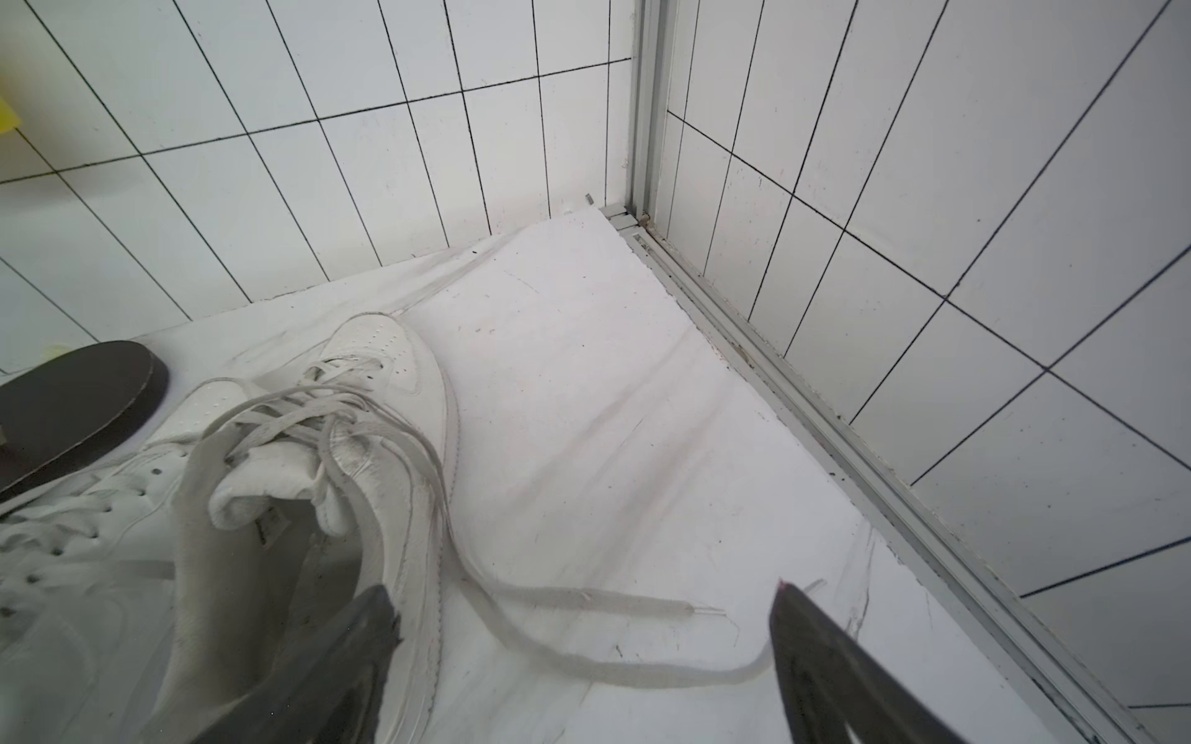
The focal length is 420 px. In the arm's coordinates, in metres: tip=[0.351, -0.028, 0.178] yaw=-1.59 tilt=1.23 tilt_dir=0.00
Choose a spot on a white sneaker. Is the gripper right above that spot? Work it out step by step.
White sneaker: at (379, 413)
Spot straight below the gripper: (593, 715)
Error right in the picture ≈ -0.114 m
Error up in the picture ≈ 0.112 m
Picture right, in the arm's axes = (cos(yaw), sin(yaw)) = (cos(-1.59), sin(-1.59)) = (-0.019, -1.000)
Picture up, in the arm's axes = (-sin(yaw), cos(yaw)) = (1.000, -0.019)
Move = error right · picture right + error up · picture up = -0.114 · (-0.019, -1.000) + 0.112 · (1.000, -0.019) = (0.114, 0.112) m
Goal = tip + move = (0.351, -0.028) + (0.114, 0.112) = (0.465, 0.084) m
Distance to move = √(0.114² + 0.112²) = 0.160 m
Lined up (within 0.02 m)? 0.160 ≥ 0.02, so no
